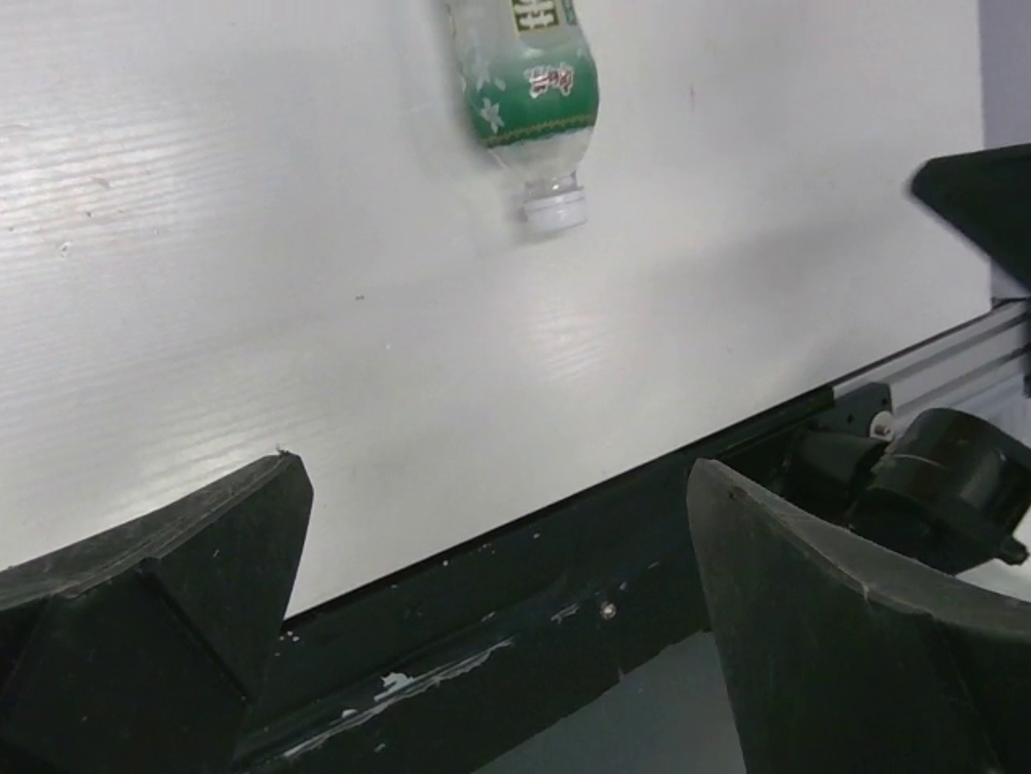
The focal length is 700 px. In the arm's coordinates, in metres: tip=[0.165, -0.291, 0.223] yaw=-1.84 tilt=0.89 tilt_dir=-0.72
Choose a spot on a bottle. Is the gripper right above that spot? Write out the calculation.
Bottle: pixel (530, 73)
Where the gripper would land: (302, 382)
Error right in the image ≈ 0.092 m
Error up in the image ≈ 0.141 m
Image right, in the arm's axes = (cos(yaw), sin(yaw)) = (cos(-1.84), sin(-1.84)) = (-0.266, -0.964)
Image up, in the arm's axes = (-sin(yaw), cos(yaw)) = (0.964, -0.266)
Move = error right × image right + error up × image up = 0.092 × (-0.266, -0.964) + 0.141 × (0.964, -0.266) = (0.111, -0.126) m
New position = tip + move = (0.165, -0.291) + (0.111, -0.126) = (0.276, -0.417) m
Distance to move = √(0.111² + (-0.126)²) = 0.168 m
Lined up (within 0.02 m)? 0.168 ≥ 0.02, so no
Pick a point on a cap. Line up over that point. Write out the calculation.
Cap: pixel (557, 214)
Where the gripper would land: (302, 382)
Error right in the image ≈ 0.133 m
Error up in the image ≈ 0.086 m
Image right, in the arm's axes = (cos(yaw), sin(yaw)) = (cos(-1.84), sin(-1.84)) = (-0.266, -0.964)
Image up, in the arm's axes = (-sin(yaw), cos(yaw)) = (0.964, -0.266)
Move = error right × image right + error up × image up = 0.133 × (-0.266, -0.964) + 0.086 × (0.964, -0.266) = (0.048, -0.151) m
New position = tip + move = (0.165, -0.291) + (0.048, -0.151) = (0.213, -0.442) m
Distance to move = √(0.048² + (-0.151)²) = 0.158 m
Lined up before the move (within 0.02 m)? 0.158 ≥ 0.02, so no
